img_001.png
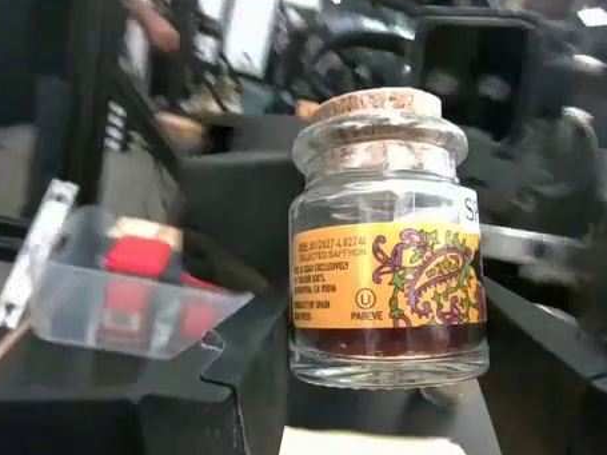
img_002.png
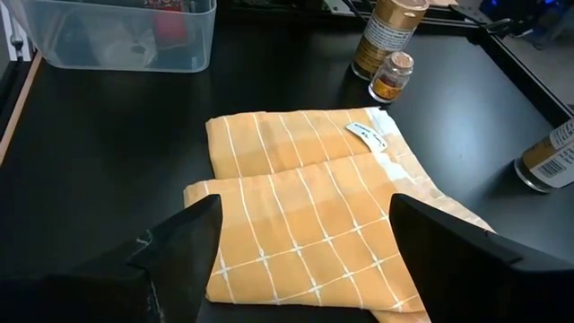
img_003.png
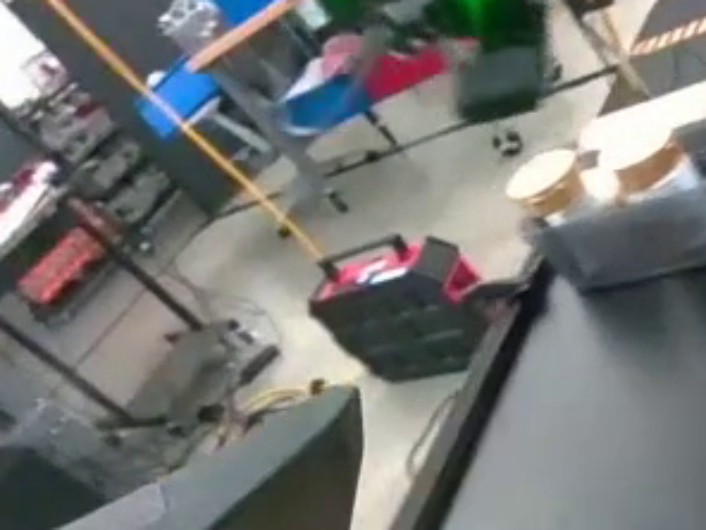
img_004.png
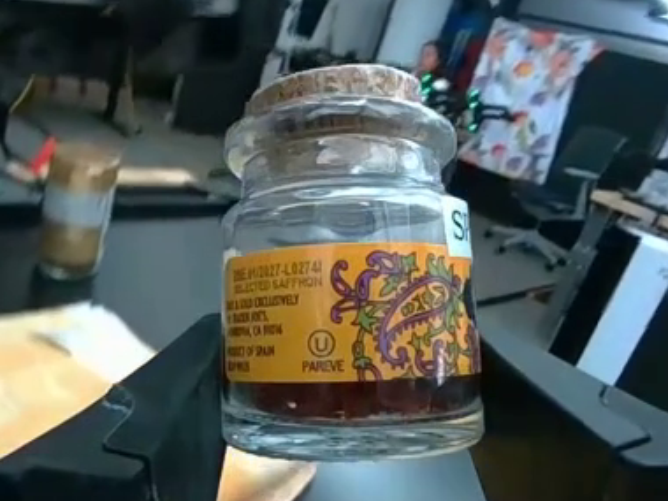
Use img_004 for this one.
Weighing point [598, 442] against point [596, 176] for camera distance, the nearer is point [598, 442].
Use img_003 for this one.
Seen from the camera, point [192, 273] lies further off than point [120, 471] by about 193.5 centimeters.
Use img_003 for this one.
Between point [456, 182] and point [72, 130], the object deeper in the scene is point [72, 130].
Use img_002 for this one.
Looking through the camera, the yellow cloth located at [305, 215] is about 26.0 centimeters away.
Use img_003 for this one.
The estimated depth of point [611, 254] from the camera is 61.7 centimeters.
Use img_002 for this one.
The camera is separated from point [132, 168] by 27.2 centimeters.
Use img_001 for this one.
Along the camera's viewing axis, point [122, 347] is 41.7 centimeters out.
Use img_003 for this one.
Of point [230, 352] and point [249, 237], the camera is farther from point [249, 237].
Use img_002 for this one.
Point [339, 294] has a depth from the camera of 22.2 centimeters.
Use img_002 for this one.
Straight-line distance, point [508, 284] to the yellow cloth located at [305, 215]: 20.4 centimeters.
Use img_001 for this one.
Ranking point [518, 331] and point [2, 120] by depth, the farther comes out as point [2, 120].
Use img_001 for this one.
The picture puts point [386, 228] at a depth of 8.0 centimeters.
